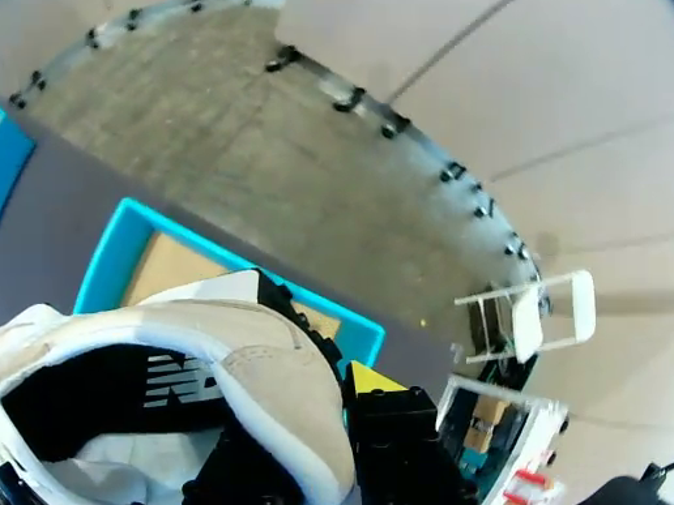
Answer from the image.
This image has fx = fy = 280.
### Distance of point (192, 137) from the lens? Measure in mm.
1132

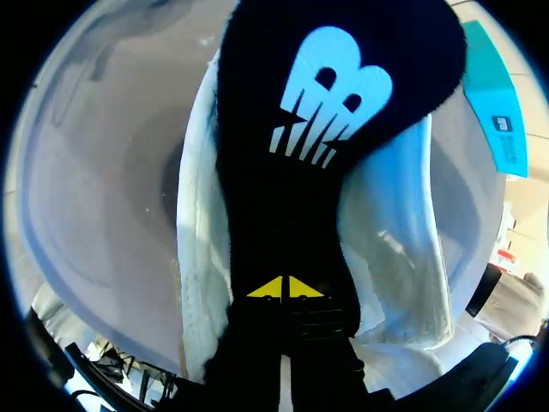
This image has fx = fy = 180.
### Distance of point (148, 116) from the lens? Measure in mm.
98

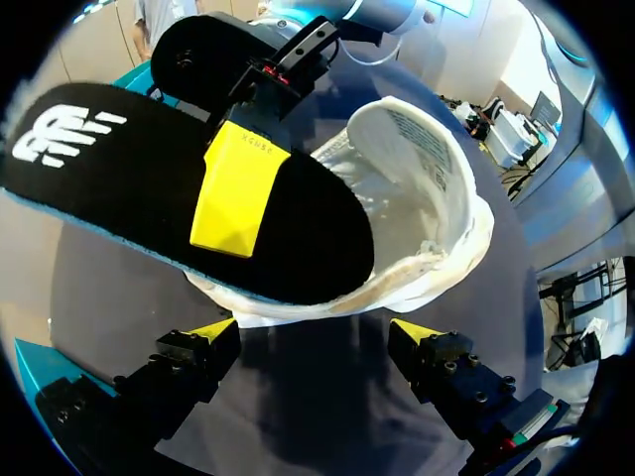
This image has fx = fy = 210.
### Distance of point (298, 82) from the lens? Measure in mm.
91

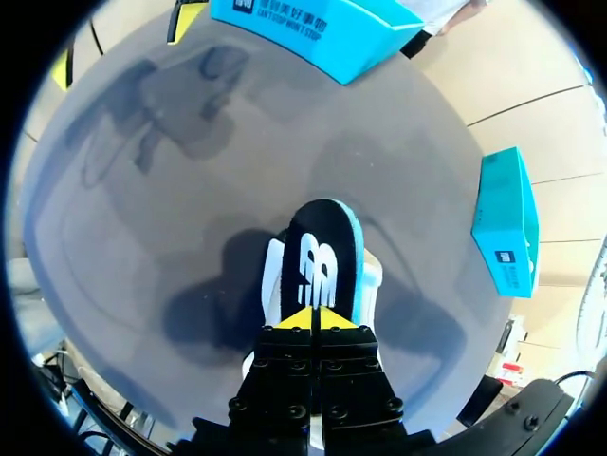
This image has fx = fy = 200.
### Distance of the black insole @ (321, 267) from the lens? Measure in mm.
108

